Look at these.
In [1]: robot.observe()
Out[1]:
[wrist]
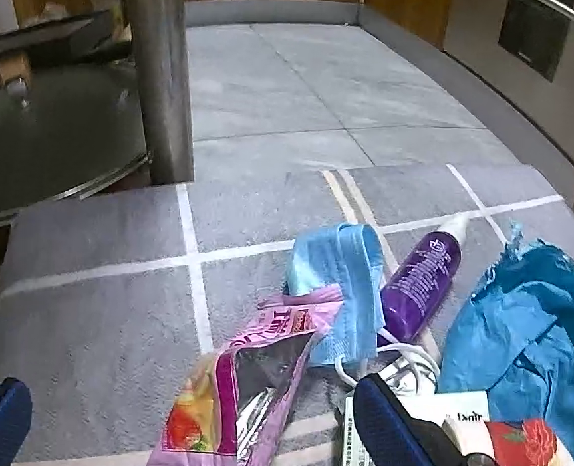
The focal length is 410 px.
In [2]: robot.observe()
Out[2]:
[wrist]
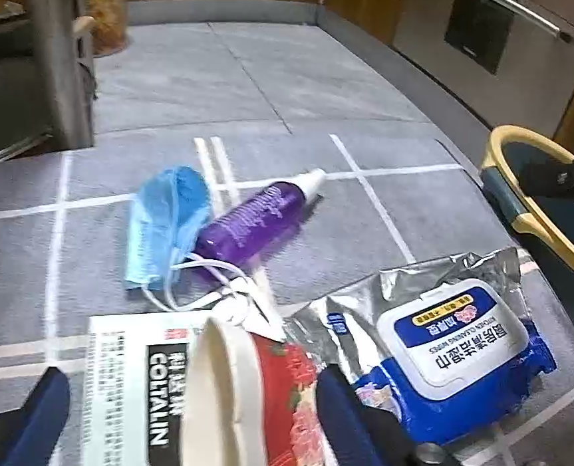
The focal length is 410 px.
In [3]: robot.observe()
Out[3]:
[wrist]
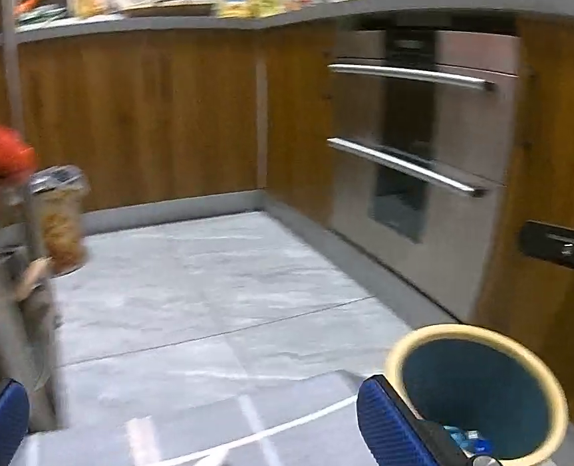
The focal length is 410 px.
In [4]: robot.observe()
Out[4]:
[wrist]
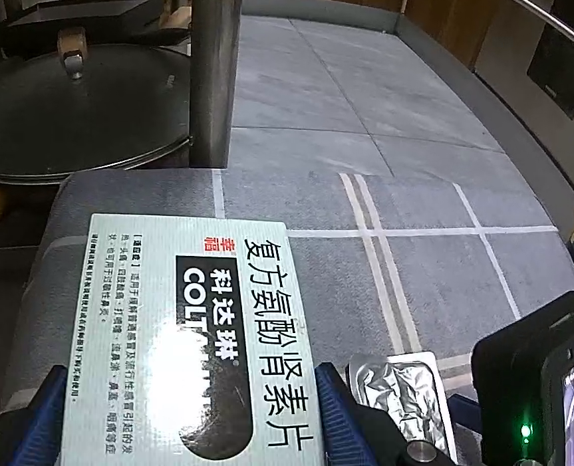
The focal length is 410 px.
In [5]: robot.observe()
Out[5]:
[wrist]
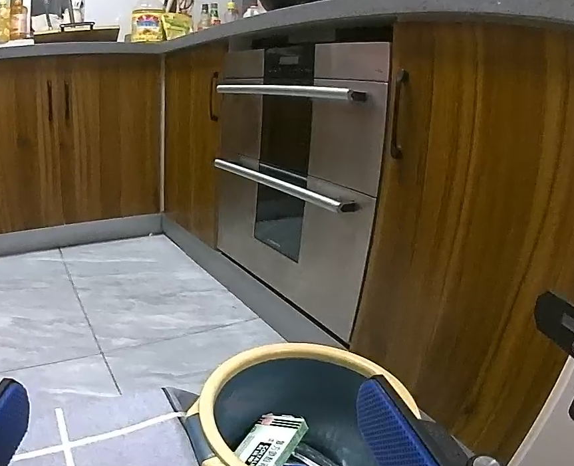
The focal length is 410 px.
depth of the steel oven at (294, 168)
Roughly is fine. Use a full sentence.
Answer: The distance between the lens and the steel oven at (294, 168) is 93 cm.
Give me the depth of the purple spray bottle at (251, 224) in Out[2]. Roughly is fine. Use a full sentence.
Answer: The camera's distance to the purple spray bottle at (251, 224) in Out[2] comes out to 25 cm.
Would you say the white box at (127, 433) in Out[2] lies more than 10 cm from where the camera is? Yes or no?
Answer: Yes.
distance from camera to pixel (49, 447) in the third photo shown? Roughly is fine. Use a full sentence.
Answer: Judging by eye, pixel (49, 447) in the third photo shown is 34 cm from the camera.
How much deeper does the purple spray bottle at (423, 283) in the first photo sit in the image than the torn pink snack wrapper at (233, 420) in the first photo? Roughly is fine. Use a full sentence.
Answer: The range offset of the purple spray bottle at (423, 283) in the first photo beyond the torn pink snack wrapper at (233, 420) in the first photo is 8 cm.
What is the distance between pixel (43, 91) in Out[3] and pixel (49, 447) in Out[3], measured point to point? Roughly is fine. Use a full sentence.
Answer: The Euclidean distance from pixel (43, 91) in Out[3] to pixel (49, 447) in Out[3] measures 123 cm.
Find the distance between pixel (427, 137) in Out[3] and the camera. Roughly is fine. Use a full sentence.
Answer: The z-distance from the camera to pixel (427, 137) in Out[3] is 88 cm.
